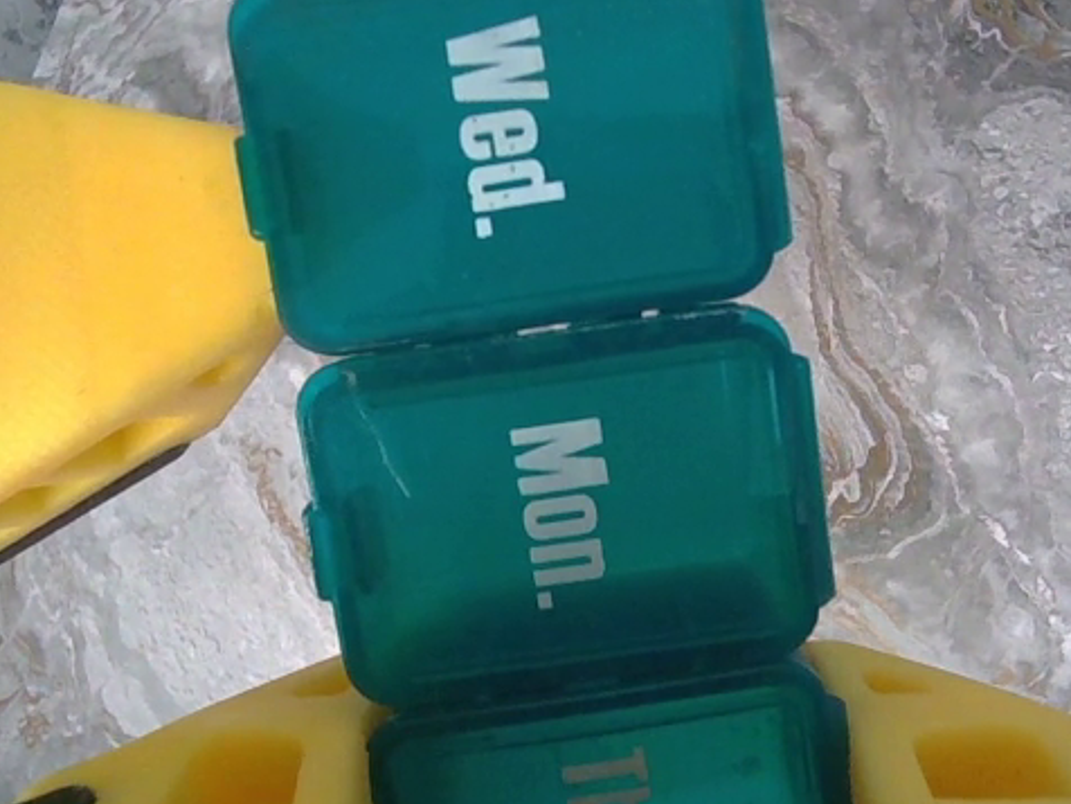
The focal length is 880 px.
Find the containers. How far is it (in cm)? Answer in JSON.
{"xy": [536, 289], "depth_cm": 6.6}
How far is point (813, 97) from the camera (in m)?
0.29
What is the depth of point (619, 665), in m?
0.07
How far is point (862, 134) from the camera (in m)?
0.28
